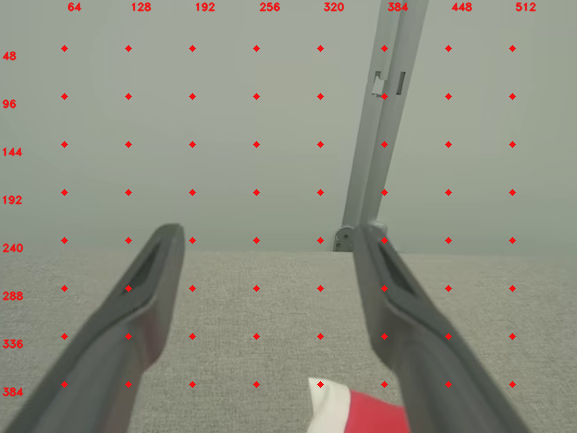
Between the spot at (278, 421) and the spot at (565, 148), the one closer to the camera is the spot at (278, 421).
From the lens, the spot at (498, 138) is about 72 centimeters away.
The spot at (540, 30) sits 64 centimeters from the camera.
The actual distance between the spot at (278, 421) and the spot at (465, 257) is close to 29 centimeters.
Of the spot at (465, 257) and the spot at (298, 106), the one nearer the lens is the spot at (465, 257).
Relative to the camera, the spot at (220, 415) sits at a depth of 25 centimeters.
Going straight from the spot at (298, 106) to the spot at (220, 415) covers 48 centimeters.
